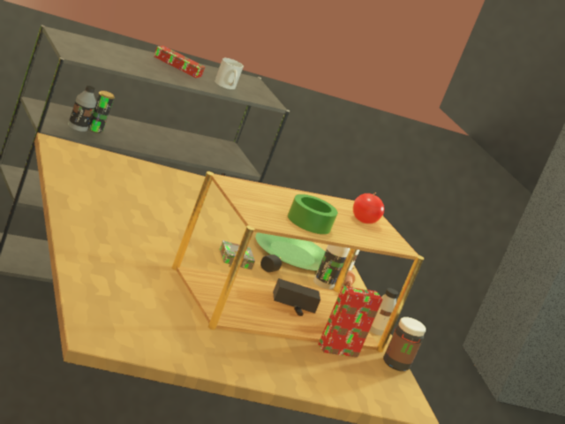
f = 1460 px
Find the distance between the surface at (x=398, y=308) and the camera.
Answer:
3.46 meters
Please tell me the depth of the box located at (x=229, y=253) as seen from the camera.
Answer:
3.65 meters
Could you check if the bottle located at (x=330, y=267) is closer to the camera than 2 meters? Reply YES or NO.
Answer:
NO
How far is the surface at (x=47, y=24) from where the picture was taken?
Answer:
7.64 meters
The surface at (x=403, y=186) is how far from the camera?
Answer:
7.31 meters
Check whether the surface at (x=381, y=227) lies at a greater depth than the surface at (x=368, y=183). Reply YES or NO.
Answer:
NO
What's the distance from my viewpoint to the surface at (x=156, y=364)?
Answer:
3.05 meters
